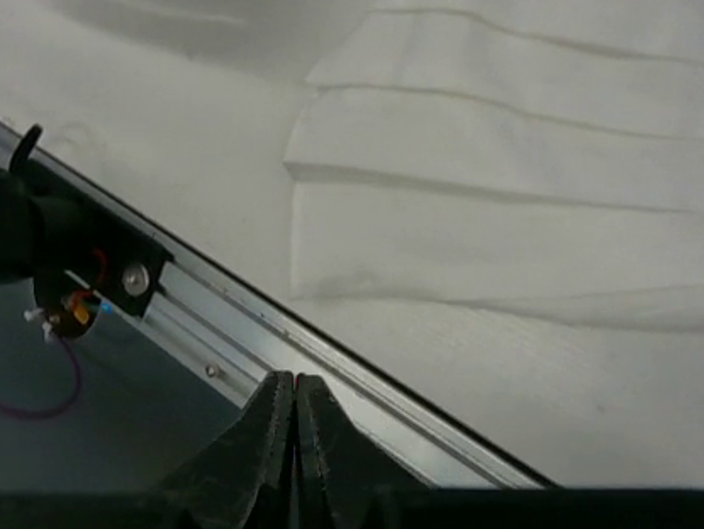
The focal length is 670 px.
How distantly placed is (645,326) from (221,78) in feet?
1.168

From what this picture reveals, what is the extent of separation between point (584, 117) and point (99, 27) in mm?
422

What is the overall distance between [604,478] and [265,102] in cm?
35.3

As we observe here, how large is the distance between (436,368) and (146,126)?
0.321 metres

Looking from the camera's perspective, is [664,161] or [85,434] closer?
[664,161]

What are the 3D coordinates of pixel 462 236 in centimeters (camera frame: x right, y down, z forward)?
(7.2, -1.8, 45.1)

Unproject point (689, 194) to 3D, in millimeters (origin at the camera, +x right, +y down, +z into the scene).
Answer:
(190, -39, 395)

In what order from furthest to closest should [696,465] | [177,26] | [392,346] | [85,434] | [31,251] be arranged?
[85,434], [177,26], [31,251], [392,346], [696,465]

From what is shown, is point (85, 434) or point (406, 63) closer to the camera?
point (406, 63)

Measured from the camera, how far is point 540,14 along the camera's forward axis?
1.321ft

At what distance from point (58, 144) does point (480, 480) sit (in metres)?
0.477

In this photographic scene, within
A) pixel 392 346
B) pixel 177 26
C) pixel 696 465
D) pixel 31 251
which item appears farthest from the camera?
pixel 177 26

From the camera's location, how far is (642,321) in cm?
40.6

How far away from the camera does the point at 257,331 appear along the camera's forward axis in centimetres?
52.5

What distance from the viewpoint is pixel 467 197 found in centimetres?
44.8

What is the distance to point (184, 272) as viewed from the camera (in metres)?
0.555

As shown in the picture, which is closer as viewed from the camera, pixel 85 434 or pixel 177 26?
pixel 177 26

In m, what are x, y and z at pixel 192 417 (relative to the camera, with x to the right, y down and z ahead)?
(-0.136, 0.131, 0.556)

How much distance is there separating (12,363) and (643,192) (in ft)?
1.952

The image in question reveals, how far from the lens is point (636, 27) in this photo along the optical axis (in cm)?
39.9

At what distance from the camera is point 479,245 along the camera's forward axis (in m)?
0.446

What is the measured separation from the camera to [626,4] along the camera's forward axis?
1.295 ft

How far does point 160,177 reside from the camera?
1.847 feet
